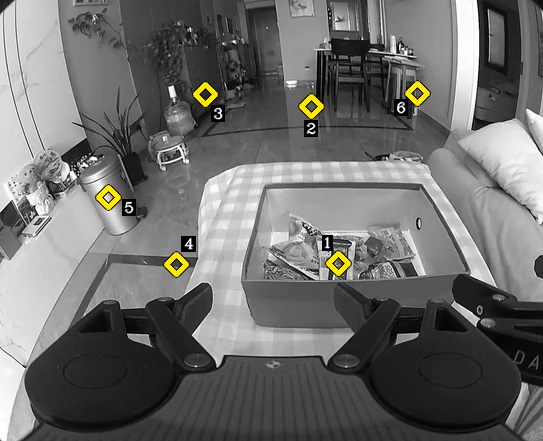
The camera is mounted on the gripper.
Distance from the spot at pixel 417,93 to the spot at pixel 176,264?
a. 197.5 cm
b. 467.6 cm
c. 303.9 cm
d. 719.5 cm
c
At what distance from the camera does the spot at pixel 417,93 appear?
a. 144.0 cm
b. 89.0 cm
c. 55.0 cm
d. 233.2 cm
d
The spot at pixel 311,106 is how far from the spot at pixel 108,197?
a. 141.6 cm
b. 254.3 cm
b
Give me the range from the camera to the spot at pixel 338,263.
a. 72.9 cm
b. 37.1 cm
b
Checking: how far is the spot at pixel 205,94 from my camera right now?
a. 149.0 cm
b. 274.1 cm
b
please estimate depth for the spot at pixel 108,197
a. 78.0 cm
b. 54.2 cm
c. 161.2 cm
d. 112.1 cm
d
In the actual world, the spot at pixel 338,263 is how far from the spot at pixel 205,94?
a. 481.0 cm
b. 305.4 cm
b
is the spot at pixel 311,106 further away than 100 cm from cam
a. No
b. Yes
b
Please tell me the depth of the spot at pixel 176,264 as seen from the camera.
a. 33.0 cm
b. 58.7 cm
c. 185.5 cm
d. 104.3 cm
d
